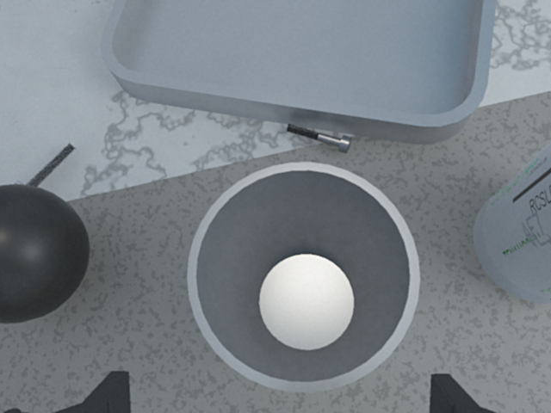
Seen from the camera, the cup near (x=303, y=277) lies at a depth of 23.9 cm.
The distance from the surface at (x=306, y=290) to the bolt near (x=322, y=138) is 8.4 cm.
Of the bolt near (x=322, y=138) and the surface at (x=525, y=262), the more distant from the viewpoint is the bolt near (x=322, y=138).
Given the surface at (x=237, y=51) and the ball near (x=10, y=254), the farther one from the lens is the surface at (x=237, y=51).
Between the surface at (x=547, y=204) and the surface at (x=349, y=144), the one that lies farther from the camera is the surface at (x=349, y=144).
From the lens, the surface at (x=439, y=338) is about 22.8 cm away.
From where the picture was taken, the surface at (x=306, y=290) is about 23.6 cm away.
